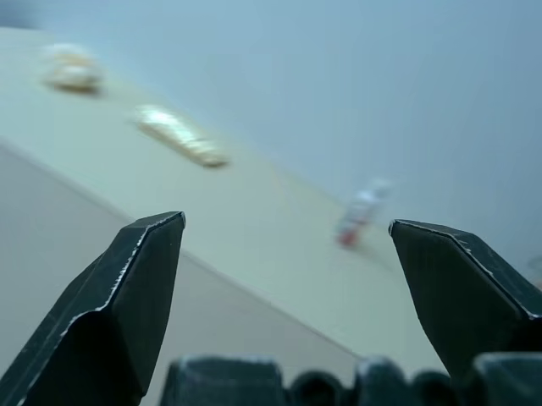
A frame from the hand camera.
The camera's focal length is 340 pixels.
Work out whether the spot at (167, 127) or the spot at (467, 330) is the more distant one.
Measured from the camera, the farther of the spot at (167, 127) and the spot at (467, 330) is the spot at (167, 127).
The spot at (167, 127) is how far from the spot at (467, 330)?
A string stretched from the spot at (467, 330) to the spot at (167, 127) would measure 24.6 in.
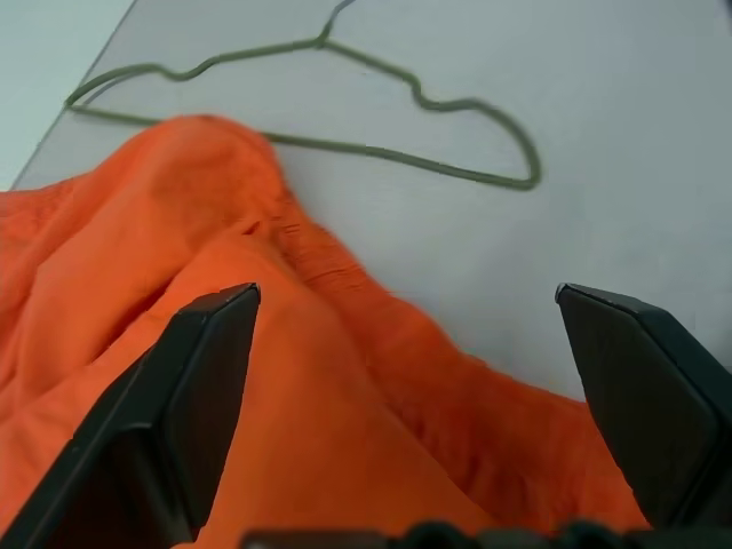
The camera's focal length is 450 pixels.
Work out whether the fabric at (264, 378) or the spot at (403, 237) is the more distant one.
Measured from the camera, the farther of the fabric at (264, 378) and the spot at (403, 237) is the spot at (403, 237).
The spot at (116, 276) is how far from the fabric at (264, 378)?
A string stretched from the fabric at (264, 378) to the spot at (116, 276) would measure 2.8 in.
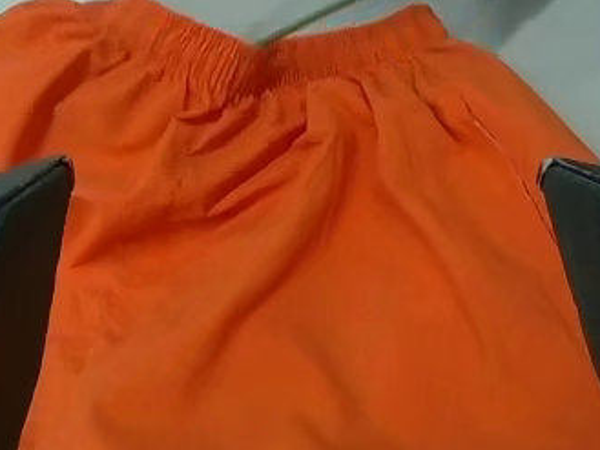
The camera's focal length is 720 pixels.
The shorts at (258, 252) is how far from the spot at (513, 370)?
A string stretched from the spot at (513, 370) to the shorts at (258, 252) would measure 4.3 in.
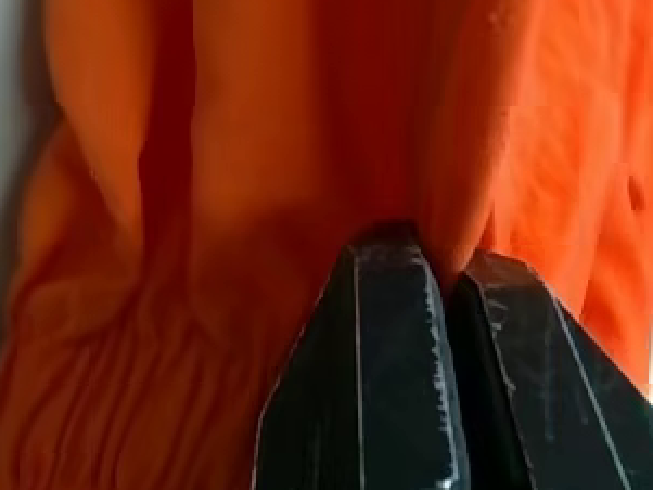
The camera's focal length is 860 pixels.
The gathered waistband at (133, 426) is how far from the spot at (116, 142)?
A string stretched from the spot at (116, 142) to the gathered waistband at (133, 426) would measure 1.2 in.
